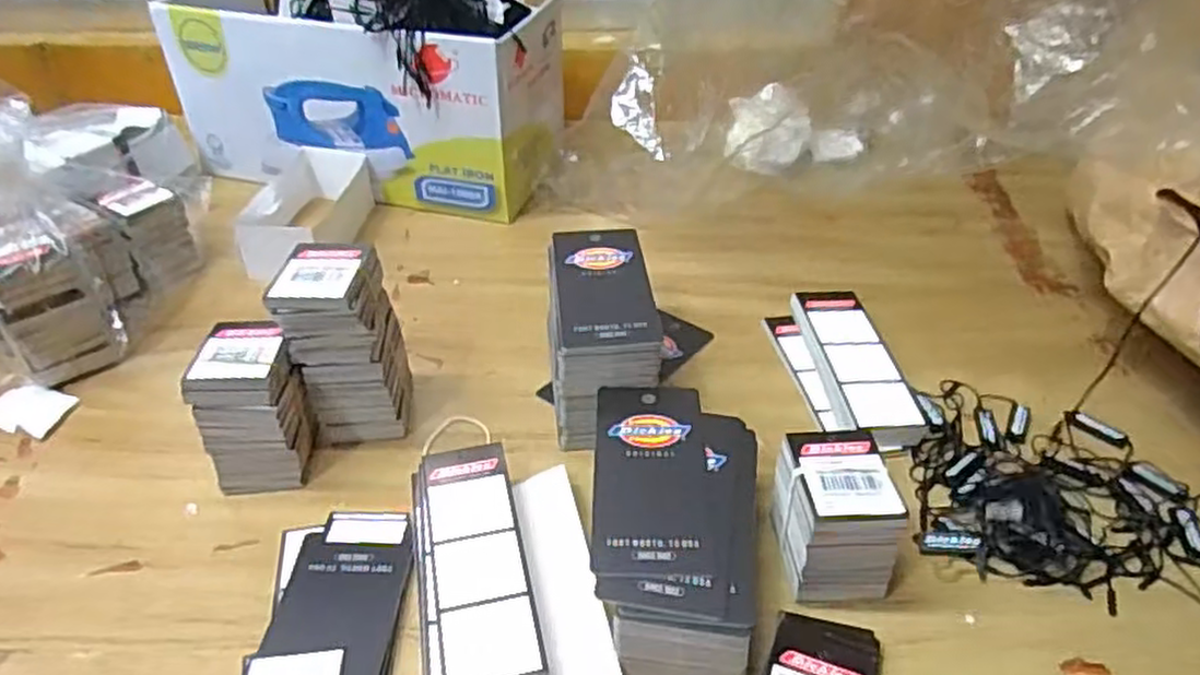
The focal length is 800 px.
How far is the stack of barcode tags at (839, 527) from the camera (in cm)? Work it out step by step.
Opposite edges: (839, 431), (839, 601)
Real size ≈ 7.3 cm
Size in the image = 601 − 431 = 170 px
Distance = focal length × real size / size in the image = 800 × 7.3 / 170 = 34.4 cm
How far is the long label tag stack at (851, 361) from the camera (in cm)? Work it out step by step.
Opposite edges: (816, 291), (895, 450)
Real size ≈ 9.9 cm
Size in the image = √((895 − 816)² + (450 − 291)²) = 178 px
Distance = focal length × real size / size in the image = 800 × 9.9 / 178 = 44.5 cm
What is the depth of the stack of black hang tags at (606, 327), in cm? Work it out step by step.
Opposite edges: (575, 231), (589, 450)
Real size ≈ 12.0 cm
Size in the image = √((589 − 575)² + (450 − 231)²) = 219 px
Distance = focal length × real size / size in the image = 800 × 12.0 / 219 = 43.8 cm
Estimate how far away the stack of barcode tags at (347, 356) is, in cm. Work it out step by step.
Opposite edges: (310, 243), (373, 441)
Real size ≈ 10.5 cm
Size in the image = √((373 − 310)² + (441 − 243)²) = 208 px
Distance = focal length × real size / size in the image = 800 × 10.5 / 208 = 40.4 cm
